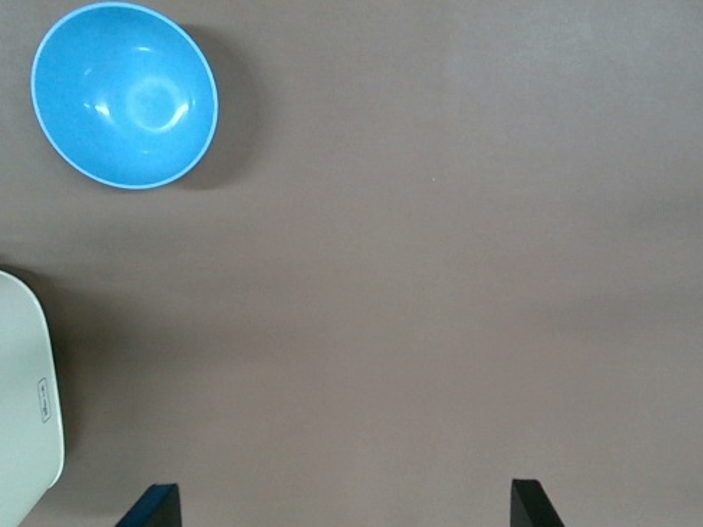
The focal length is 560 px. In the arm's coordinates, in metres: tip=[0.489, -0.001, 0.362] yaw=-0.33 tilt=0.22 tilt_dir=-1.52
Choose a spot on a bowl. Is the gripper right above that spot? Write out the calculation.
Bowl: pixel (122, 82)
Spot straight below the gripper: (338, 234)
Offset right in the image ≈ -0.172 m
Offset up in the image ≈ 0.135 m
Image right, in the arm's axes = (cos(yaw), sin(yaw)) = (cos(-0.33), sin(-0.33)) = (0.946, -0.324)
Image up, in the arm's axes = (-sin(yaw), cos(yaw)) = (0.324, 0.946)
Move = offset right × image right + offset up × image up = -0.172 × (0.946, -0.324) + 0.135 × (0.324, 0.946) = (-0.119, 0.183) m
New position = tip + move = (0.489, -0.001) + (-0.119, 0.183) = (0.370, 0.182) m
Distance to move = √((-0.119)² + 0.183²) = 0.218 m
Lined up (within 0.02 m)? 0.218 ≥ 0.02, so no
